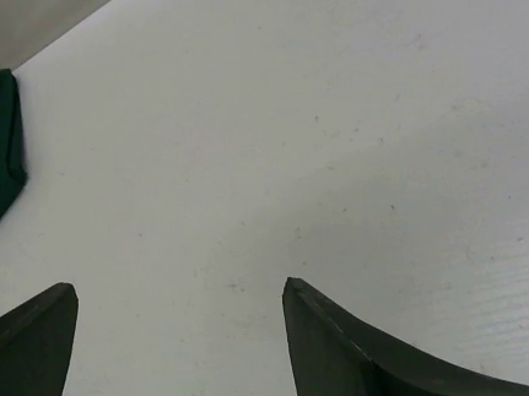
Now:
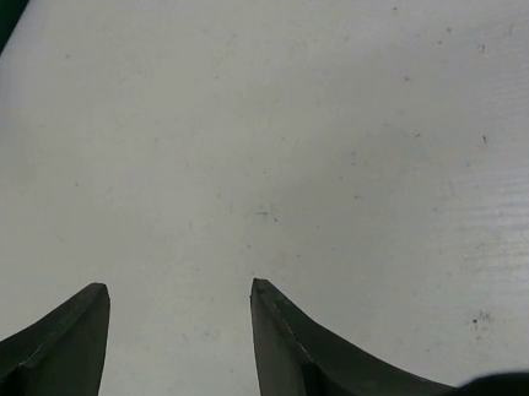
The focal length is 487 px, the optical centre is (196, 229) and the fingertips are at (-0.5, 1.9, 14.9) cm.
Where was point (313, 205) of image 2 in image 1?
[272, 273]
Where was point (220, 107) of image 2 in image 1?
[191, 203]
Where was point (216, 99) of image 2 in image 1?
[188, 197]
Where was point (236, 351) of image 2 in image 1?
out of view
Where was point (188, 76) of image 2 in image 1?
[164, 181]
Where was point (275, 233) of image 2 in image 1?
[243, 301]
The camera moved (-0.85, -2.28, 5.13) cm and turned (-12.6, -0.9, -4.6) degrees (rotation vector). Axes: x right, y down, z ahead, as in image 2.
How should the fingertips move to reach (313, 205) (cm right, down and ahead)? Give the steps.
Same point in image 1: (272, 273)
Lens distortion: small
Without the rotation = (272, 273) rotated by (12.6, 0.9, 4.6) degrees = (281, 172)
Disparity in y = 172 − 205 = -33 px
Pixels from centre = 172 − 229 = -57 px
Depth = (focal length × move down − pixels from centre × move ahead) / disparity = (487 × (-2.28) − (-57) × 5.13) / (-33) = (-1110.36 − (-292.41)) / (-33) = -817.95 / (-33) = 24.8 cm
Right of the camera = (x − centre x) × depth / focal length = (313 − 196) × 24.8 / 487 = 6.0 cm
Down from the camera = (y − centre y) × depth / focal length = (205 − 229) × 24.8 / 487 = -1.2 cm
From the fingertips = (right, down, depth) − fingertips = (6.0, -1.2, 24.8) − (-0.5, 1.9, 14.9) = (6.5, -3.1, 9.9) cm
Between the fingers? no
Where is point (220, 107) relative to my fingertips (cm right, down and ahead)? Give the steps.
Same point in image 1: (191, 203)
Lens distortion: small
Without the rotation = (191, 203) rotated by (12.6, 0.9, 4.6) degrees = (205, 93)
Disparity in x = 205 − 220 = -15 px
Pixels from centre = 205 − 196 = 9 px
Depth = (focal length × move right − pixels from centre × move ahead) / disparity = (487 × (-0.85) − 9 × 5.13) / (-15) = (-413.95 − 46.17) / (-15) = -460.12 / (-15) = 30.7 cm
Right of the camera = (x − centre x) × depth / focal length = (220 − 196) × 30.7 / 487 = 1.5 cm
Down from the camera = (y − centre y) × depth / focal length = (107 − 229) × 30.7 / 487 = -7.7 cm
From the fingertips = (right, down, depth) − fingertips = (1.5, -7.7, 30.7) − (-0.5, 1.9, 14.9) = (2.0, -9.6, 15.8) cm
Between the fingers? no
